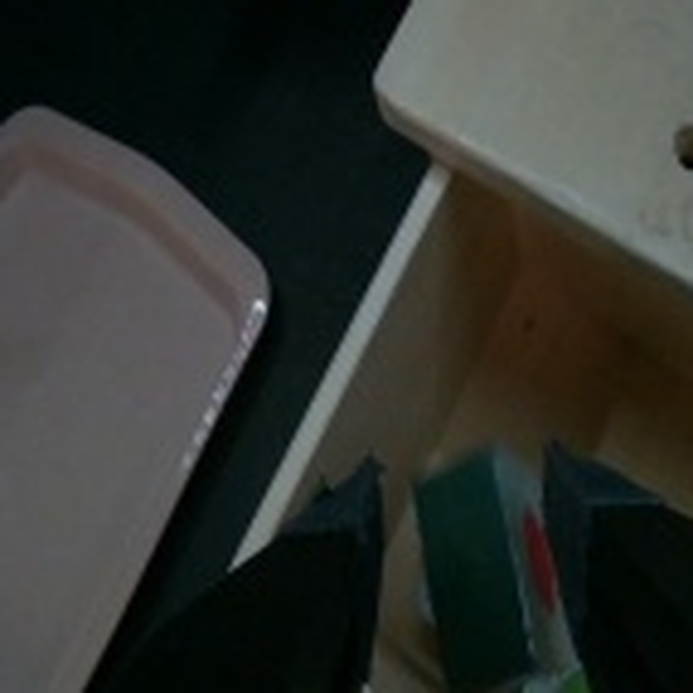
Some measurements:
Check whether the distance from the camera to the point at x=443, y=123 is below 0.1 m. no
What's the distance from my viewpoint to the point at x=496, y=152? The camera is 0.166 m from the point at x=496, y=152.
